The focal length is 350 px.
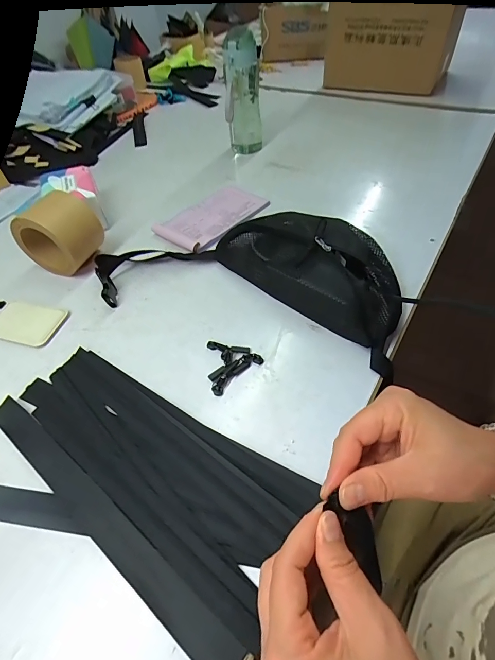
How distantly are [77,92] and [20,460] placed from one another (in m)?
0.825

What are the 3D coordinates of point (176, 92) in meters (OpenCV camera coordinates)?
(-0.203, -0.681, 1.020)

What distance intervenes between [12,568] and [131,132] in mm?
887

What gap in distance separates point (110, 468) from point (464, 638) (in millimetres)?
325

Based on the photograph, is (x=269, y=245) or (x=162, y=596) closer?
(x=162, y=596)

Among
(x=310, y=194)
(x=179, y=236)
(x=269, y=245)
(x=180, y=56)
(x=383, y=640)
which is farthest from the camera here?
(x=180, y=56)

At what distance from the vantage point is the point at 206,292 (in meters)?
0.514

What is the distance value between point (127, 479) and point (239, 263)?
31.7 cm

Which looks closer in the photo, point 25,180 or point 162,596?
point 162,596

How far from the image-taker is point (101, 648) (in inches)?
10.78

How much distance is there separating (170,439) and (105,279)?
0.263 meters

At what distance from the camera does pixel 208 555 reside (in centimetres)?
30.7

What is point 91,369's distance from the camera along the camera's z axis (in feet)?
1.426

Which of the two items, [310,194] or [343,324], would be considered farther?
[310,194]

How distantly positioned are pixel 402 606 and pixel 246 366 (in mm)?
287

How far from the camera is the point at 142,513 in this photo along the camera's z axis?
33.2 centimetres

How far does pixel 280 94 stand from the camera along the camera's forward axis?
0.999 m

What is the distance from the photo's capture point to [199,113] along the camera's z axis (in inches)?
39.90

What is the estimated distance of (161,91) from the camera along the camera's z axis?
3.297 feet

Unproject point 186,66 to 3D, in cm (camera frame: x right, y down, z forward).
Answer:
(-19.3, -82.6, 111.2)

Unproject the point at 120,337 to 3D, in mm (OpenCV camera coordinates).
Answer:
(-170, 11, 475)

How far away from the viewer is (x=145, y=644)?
0.896 feet

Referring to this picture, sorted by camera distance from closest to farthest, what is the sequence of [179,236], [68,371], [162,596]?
[162,596]
[68,371]
[179,236]
